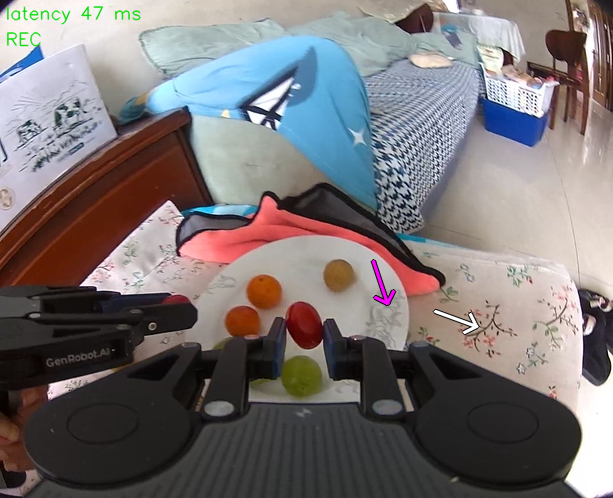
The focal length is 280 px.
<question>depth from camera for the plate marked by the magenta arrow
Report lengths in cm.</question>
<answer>23.3 centimetres</answer>
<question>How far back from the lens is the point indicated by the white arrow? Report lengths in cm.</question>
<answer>21.0 centimetres</answer>
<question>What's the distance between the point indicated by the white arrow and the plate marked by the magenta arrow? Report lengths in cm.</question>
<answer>8.6 centimetres</answer>
